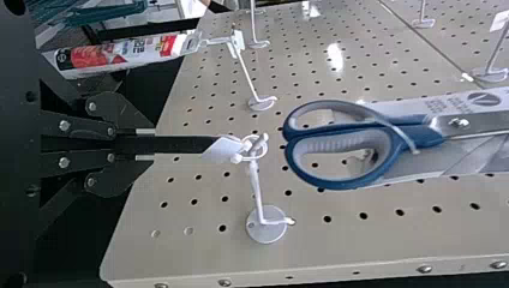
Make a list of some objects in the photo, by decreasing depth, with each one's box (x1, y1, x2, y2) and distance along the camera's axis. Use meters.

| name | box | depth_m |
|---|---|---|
| white metal hook | [250, 0, 270, 49] | 0.462 |
| white metal hook | [412, 0, 436, 29] | 0.440 |
| white metal hook | [472, 19, 509, 83] | 0.318 |
| white metal hook | [199, 29, 277, 110] | 0.285 |
| white metal hook | [232, 133, 295, 244] | 0.209 |
| blue-handled scissors | [283, 101, 509, 190] | 0.145 |

